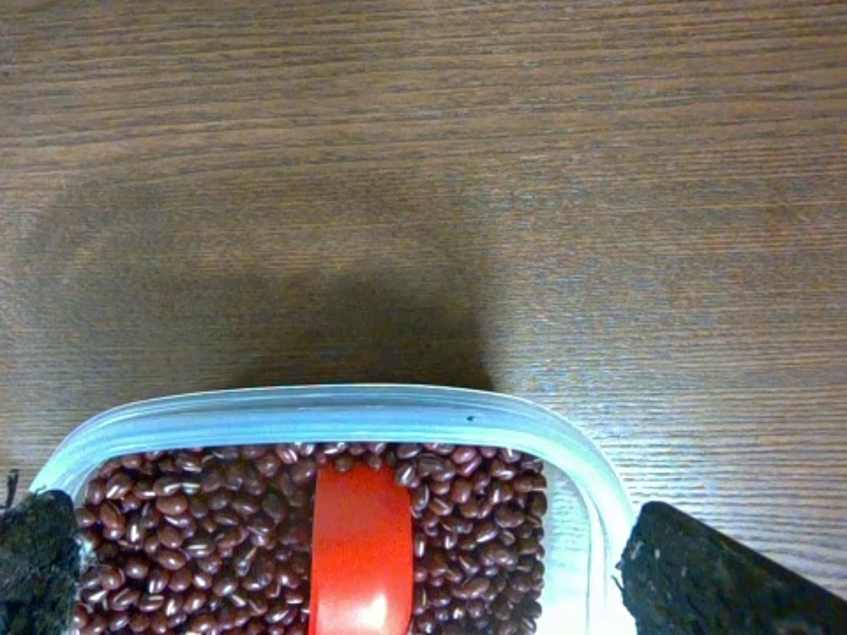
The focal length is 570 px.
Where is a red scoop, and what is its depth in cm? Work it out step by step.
Position in the image: (362, 517)
Edge pixels: (313, 550), (412, 550)
Size in pixels = 412 - 313 = 99 px
Actual size ≈ 2.9 cm
Distance from the camera = focal length · actual size / size in pixels = 570 · 2.9 / 99 = 16.7 cm
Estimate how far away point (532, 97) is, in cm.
19.1
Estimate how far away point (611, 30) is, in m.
0.186
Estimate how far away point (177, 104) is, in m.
0.198
